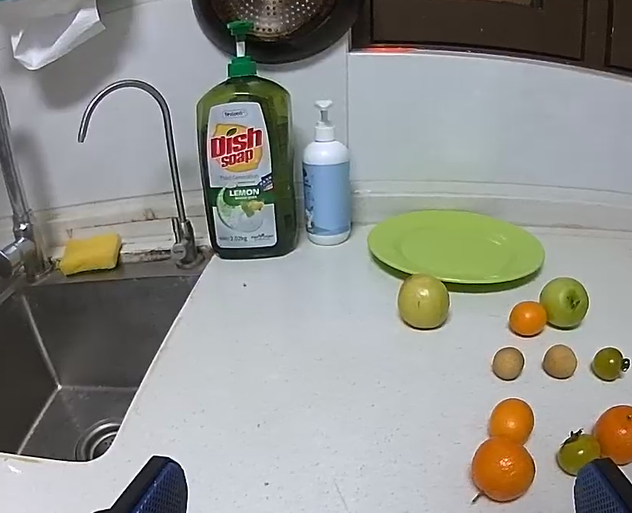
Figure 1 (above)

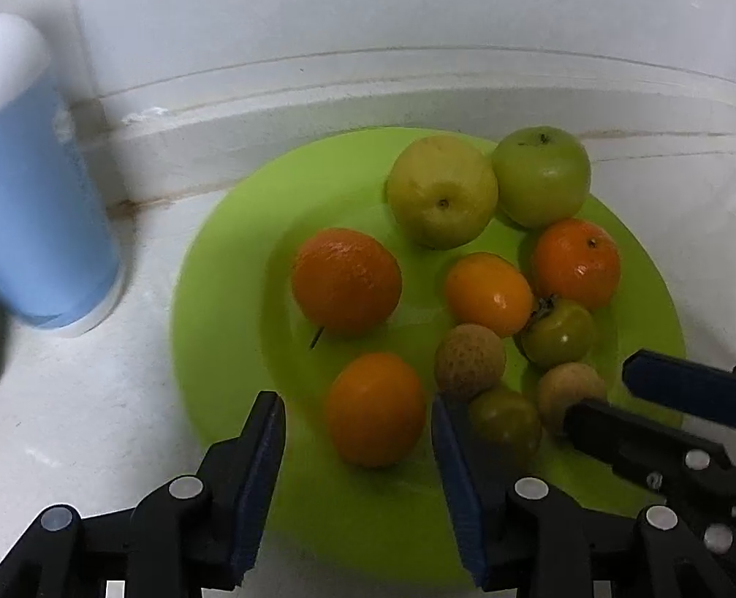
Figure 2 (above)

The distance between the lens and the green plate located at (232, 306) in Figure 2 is 16.8 centimeters.
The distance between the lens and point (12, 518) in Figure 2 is 11.9 centimeters.
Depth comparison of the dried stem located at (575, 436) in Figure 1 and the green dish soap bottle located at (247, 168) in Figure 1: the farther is the green dish soap bottle.
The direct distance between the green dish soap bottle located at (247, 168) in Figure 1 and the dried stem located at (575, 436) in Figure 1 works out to 44.5 centimeters.
